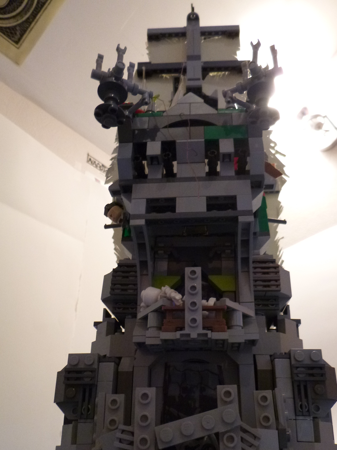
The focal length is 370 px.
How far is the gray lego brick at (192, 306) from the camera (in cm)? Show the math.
Edges: (192, 267), (193, 337)
Real size ≈ 3.4 cm
Size in pixels = √((193 - 192)² + (337 - 267)²) = 70 px
Distance from the camera = focal length · real size / size in pixels = 370 · 3.4 / 70 = 18.0 cm
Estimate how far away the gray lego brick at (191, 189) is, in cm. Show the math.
Edges: (132, 191), (250, 186)
Real size ≈ 6.5 cm
Size in pixels = √((250 - 132)² + (191 - 186)²) = 118 px
Distance from the camera = focal length · real size / size in pixels = 370 · 6.5 / 118 = 20.4 cm
